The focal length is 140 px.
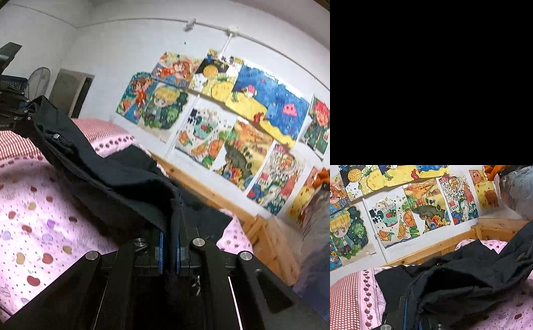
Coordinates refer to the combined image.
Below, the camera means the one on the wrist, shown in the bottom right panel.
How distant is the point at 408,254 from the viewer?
944mm

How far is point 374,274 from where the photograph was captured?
0.559 m

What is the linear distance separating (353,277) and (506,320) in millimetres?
570

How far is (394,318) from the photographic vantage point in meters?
0.077

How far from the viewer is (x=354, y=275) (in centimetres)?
53.2

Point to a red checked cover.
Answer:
[334,307]

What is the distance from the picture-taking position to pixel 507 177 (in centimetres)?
57.8

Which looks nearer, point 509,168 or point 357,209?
point 509,168

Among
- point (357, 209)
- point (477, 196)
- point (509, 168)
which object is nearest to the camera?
point (509, 168)

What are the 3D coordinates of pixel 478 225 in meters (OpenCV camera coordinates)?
(0.367, -0.174, 1.038)

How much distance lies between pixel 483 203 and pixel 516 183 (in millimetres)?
593

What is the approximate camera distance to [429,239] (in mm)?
987

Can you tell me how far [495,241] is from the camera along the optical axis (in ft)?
2.331

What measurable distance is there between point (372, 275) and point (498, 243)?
0.641 m

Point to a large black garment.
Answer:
(469, 275)

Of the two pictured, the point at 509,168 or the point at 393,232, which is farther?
the point at 393,232

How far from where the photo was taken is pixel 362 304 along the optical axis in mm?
394

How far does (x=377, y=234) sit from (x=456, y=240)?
543 mm

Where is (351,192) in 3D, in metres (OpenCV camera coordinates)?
(-0.493, -0.372, 0.732)
